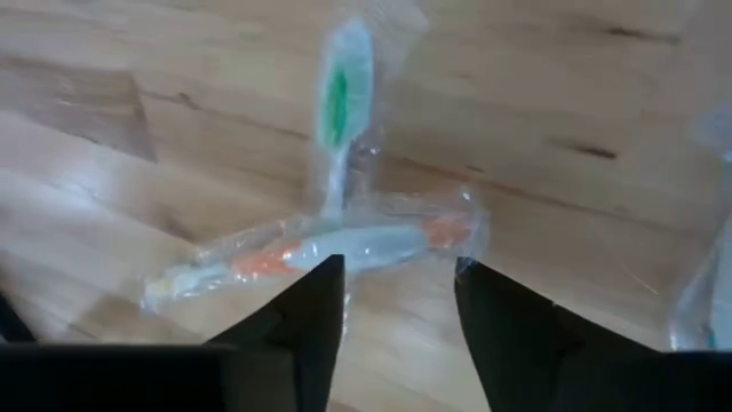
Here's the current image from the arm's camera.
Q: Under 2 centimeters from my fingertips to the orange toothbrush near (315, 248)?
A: No.
